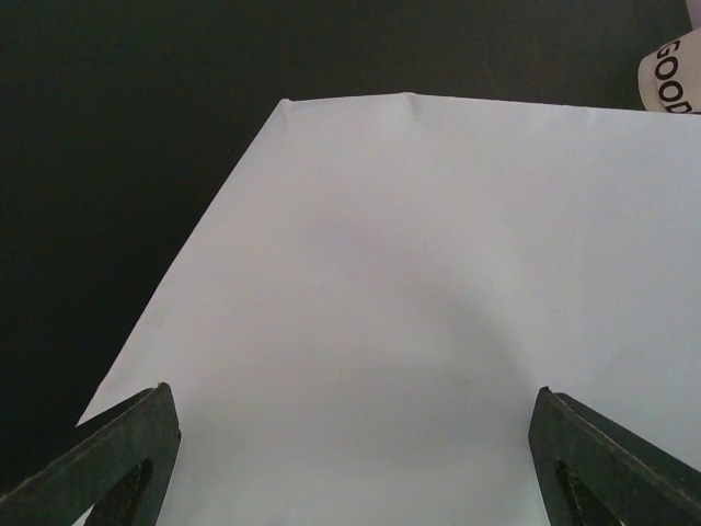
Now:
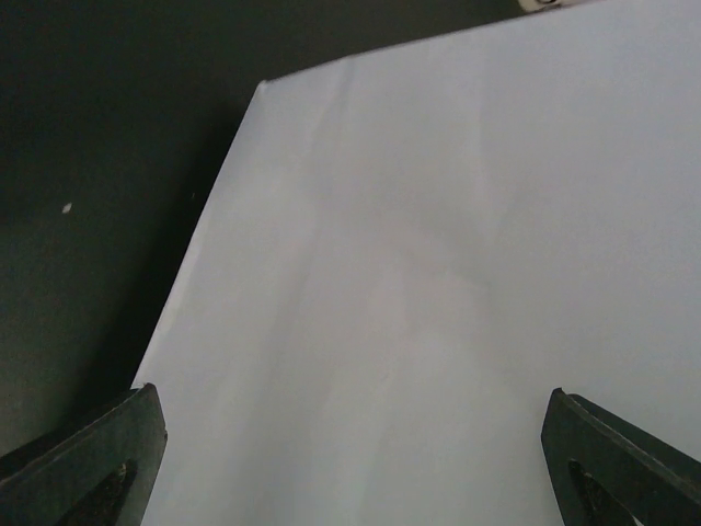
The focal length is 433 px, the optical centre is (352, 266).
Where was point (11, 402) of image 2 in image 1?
out of view
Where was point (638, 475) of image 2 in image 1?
on the gripper
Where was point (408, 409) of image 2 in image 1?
out of view
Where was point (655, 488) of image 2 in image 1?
on the gripper
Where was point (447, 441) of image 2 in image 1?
out of view
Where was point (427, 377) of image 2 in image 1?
out of view
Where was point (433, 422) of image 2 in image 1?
out of view
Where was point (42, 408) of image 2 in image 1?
out of view
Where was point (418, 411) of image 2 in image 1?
out of view
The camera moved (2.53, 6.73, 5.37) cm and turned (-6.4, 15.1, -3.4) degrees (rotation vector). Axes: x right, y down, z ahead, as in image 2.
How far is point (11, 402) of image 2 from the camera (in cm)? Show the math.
Same point in image 1: out of view, so can't triangulate
Depth by eye ~ 14.1 cm
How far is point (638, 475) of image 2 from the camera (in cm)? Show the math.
Same point in image 1: it moves with the camera, so can't triangulate
Depth by eye ~ 6.4 cm
